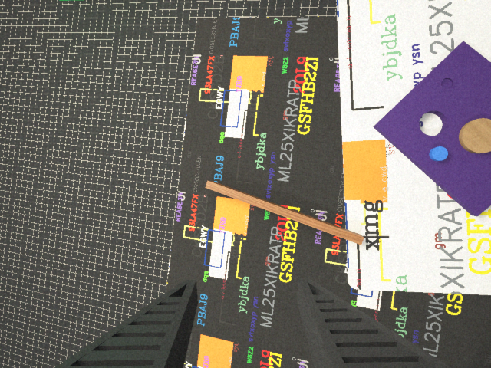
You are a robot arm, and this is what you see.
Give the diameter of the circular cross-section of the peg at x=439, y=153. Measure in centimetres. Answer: 2
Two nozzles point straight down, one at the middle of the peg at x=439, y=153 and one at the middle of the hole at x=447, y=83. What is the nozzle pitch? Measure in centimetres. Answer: 10
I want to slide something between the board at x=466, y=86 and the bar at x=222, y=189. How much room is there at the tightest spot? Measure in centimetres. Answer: 12
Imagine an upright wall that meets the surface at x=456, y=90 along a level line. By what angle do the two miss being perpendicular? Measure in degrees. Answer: 0
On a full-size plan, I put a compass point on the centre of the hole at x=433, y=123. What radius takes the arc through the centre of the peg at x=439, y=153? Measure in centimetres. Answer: 4
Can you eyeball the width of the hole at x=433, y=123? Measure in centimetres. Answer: 3
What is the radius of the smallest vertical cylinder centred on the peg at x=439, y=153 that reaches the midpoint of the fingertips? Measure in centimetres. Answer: 22
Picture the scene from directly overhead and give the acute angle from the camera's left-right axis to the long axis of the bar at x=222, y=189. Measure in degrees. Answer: 19
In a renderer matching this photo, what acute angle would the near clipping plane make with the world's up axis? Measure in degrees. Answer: 78
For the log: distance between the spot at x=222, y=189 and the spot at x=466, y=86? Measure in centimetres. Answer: 37
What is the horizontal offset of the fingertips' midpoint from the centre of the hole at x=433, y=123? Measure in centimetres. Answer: 24
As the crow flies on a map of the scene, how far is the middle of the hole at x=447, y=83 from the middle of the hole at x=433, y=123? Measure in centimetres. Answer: 6
